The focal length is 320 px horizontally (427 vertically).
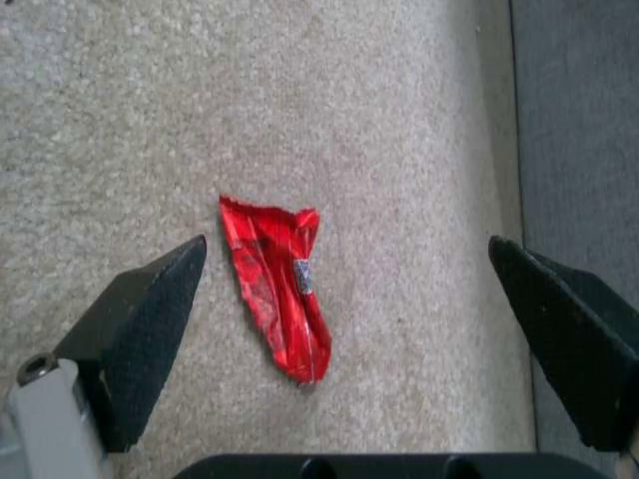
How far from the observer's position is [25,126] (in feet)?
0.457

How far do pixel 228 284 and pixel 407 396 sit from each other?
0.525 ft

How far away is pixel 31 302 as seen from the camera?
5.13 inches

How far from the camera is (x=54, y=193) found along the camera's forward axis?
0.462ft

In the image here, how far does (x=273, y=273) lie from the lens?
7.38 inches

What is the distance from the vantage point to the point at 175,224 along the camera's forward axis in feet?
0.558

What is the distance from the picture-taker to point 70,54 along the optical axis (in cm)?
15.4

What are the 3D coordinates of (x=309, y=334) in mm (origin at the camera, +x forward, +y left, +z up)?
(191, 7, -42)

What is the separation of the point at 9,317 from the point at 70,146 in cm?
6.0

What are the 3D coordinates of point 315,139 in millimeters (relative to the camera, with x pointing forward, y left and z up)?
(244, 5, 56)

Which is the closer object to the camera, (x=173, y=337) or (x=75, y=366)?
(x=75, y=366)

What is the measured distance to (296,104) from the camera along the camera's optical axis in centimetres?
23.8

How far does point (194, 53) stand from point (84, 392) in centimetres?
17.1

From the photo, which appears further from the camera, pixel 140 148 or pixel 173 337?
pixel 140 148

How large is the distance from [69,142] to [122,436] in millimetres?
124

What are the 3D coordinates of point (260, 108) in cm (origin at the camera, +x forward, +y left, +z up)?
(21.8, 4.1, 6.6)

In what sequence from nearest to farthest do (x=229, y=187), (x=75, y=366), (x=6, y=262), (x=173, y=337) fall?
(x=75, y=366)
(x=173, y=337)
(x=6, y=262)
(x=229, y=187)

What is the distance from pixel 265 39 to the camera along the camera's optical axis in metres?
0.231

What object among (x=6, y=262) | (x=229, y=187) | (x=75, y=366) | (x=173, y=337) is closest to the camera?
(x=75, y=366)

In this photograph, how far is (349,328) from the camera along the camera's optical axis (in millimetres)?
231

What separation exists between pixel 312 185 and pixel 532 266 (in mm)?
158

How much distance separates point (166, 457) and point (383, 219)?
0.199 m

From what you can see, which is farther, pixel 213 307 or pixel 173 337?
pixel 213 307
